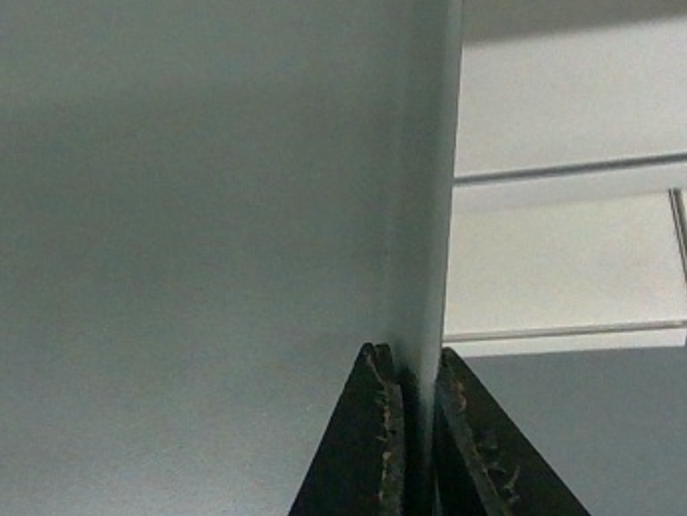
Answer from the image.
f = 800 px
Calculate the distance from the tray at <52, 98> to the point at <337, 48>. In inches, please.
1.8 in.
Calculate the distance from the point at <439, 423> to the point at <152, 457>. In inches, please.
1.8 in.
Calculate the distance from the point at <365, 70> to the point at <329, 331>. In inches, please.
1.5 in.
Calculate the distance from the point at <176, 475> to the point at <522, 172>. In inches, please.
19.4 in.
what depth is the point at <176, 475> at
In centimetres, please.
11.1 cm.
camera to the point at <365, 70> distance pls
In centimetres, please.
11.6 cm.
